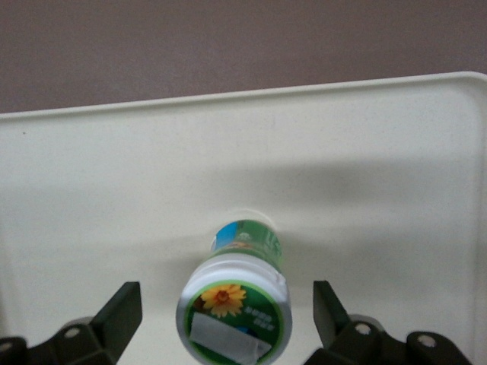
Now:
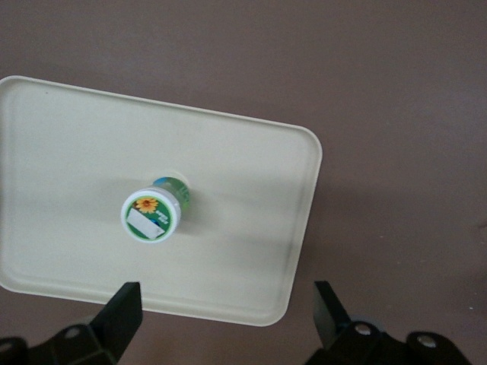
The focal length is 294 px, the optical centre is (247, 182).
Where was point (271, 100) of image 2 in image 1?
[389, 42]
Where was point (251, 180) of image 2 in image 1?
[382, 193]
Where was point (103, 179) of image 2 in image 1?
[137, 247]
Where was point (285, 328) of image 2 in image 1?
out of view
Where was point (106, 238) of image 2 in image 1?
[163, 337]
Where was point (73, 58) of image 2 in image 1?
[47, 66]
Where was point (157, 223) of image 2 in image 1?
[252, 332]
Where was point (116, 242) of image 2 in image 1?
[178, 341]
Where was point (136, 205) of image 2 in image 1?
[203, 305]
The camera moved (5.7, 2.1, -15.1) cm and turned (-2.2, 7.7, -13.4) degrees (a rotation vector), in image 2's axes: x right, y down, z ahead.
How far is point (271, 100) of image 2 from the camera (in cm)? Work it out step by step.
In image 1: (389, 42)
Lens distortion: small
With the camera's turn undone = (389, 42) rotated by (2.2, -7.7, 13.4) degrees = (373, 68)
Disparity in x = 373 - 271 = 102 px
Pixels from centre = 373 - 247 = 126 px
Depth = (focal length × move right - pixels from centre × move ahead) / disparity = (294 × 5.7 - 126 × (-15.1)) / 102 = (1675.8 - (-1902.6)) / 102 = 3578.4 / 102 = 35.1 cm
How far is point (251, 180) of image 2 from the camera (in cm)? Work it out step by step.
In image 1: (382, 193)
Lens distortion: small
With the camera's turn undone = (382, 193) rotated by (2.2, -7.7, 13.4) degrees = (332, 206)
Disparity in x = 332 - 251 = 81 px
Pixels from centre = 332 - 247 = 85 px
Depth = (focal length × move right - pixels from centre × move ahead) / disparity = (294 × 5.7 - 85 × (-15.1)) / 81 = (1675.8 - (-1283.5)) / 81 = 2959.3 / 81 = 36.5 cm
